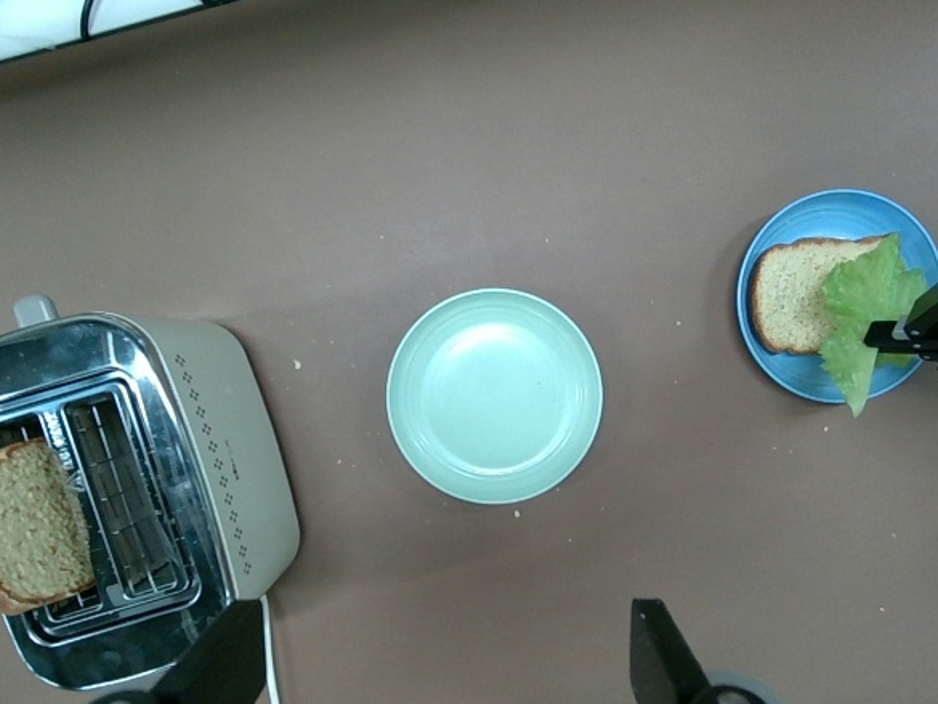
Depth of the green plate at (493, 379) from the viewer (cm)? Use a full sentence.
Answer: The camera is separated from the green plate at (493, 379) by 58.9 centimetres.
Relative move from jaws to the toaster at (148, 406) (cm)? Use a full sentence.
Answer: The end effector reaches the toaster at (148, 406) with its fingertips after moving 21.7 centimetres to the left, 2.1 centimetres up and 24.9 centimetres forward.
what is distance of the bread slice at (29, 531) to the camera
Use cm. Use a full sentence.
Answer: The depth of the bread slice at (29, 531) is 39.8 centimetres.
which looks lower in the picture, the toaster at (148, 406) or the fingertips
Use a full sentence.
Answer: In the picture, the fingertips appear lower than the toaster at (148, 406).
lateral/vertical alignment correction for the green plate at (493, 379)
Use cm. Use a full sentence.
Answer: The sideways and vertical offset from the gripper's axis to the green plate at (493, 379) is 1.3 centimetres to the right and 2.3 centimetres up.
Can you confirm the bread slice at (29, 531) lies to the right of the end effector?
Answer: No
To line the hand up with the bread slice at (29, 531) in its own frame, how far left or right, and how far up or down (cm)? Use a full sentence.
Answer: The in-plane displacement from the gripper axis to the bread slice at (29, 531) amounts to 28.7 centimetres to the left and 5.8 centimetres down.
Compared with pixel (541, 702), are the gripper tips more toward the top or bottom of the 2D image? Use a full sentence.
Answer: The gripper tips are nearer the top of the 2D image than pixel (541, 702).
